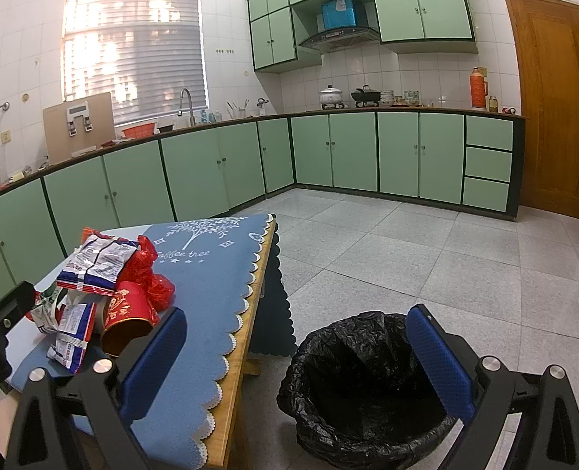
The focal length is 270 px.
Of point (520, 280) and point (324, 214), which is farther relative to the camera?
point (324, 214)

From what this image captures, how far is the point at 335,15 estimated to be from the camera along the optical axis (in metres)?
1.990

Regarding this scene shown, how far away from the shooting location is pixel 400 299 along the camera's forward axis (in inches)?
42.17

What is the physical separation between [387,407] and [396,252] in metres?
1.046

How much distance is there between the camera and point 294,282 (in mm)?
1304

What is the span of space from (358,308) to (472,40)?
206.0 cm

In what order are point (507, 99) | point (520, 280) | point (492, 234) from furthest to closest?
point (507, 99), point (492, 234), point (520, 280)

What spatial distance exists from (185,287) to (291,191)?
2.432m

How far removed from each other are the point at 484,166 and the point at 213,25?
290.0cm

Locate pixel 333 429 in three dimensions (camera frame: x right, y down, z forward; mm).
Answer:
(69, 317, 356)

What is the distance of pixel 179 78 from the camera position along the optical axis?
214.4 centimetres

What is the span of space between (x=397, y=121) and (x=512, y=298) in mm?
1560

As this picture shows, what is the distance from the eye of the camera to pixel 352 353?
0.530 meters

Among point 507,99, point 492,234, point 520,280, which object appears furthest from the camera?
point 507,99

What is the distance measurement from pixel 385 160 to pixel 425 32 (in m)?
1.168

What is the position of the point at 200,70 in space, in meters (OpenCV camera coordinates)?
(-0.906, -1.647, 2.284)

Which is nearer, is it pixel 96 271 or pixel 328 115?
pixel 96 271

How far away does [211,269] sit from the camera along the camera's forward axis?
45.5 centimetres

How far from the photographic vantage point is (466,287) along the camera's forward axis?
3.441 ft

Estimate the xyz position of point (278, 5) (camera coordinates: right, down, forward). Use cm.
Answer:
(-14.0, -245.6, 215.5)

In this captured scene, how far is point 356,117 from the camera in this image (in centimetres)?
212.5

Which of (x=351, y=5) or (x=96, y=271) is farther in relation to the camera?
(x=351, y=5)

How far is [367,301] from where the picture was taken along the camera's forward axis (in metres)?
1.103
